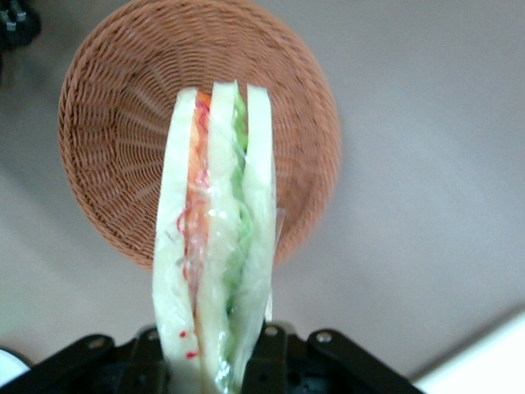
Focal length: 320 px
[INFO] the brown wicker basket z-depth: 14.1 inches
